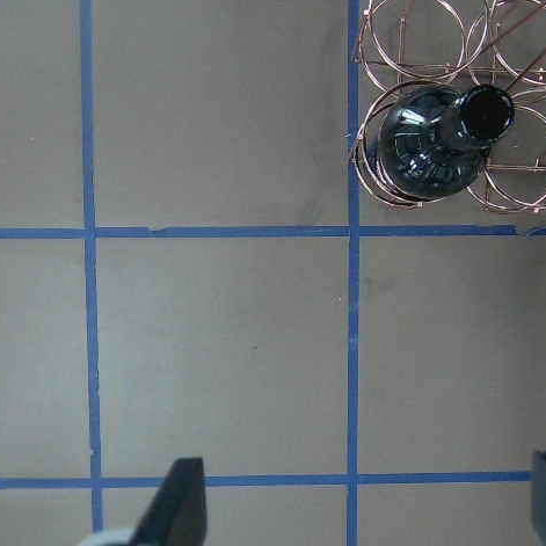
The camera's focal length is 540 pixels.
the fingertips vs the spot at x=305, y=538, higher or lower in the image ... higher
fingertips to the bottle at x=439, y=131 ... 19.1 cm
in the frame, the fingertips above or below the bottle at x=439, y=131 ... below
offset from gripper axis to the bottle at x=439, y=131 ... right 5.0 cm, up 12.0 cm
